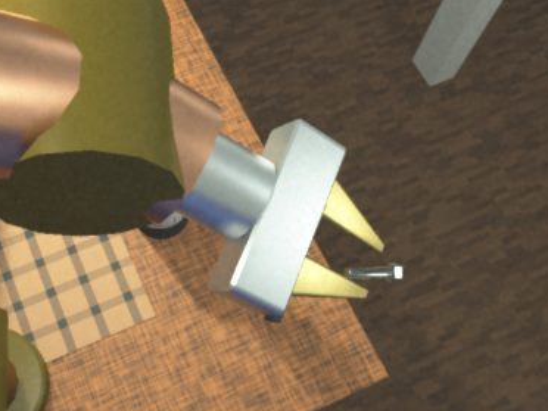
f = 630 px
[request] Tell me the distance between the camera and the surface at column 419, row 236. In centimetres, please. Answer in a sentence.
[reply] The estimated depth of the surface at column 419, row 236 from the camera is 190.7 cm.
[request] In this picture, how far from the camera is the surface at column 109, row 195? In centimetres, please. Answer in a sentence.
[reply] In this image, the depth of the surface at column 109, row 195 is roughly 33.7 cm.
[request] closer one? the surface at column 121, row 202 / the surface at column 39, row 78
Answer in a sentence.
[reply] Between the surface at column 121, row 202 and the surface at column 39, row 78, the one more in the foreground is the surface at column 39, row 78.
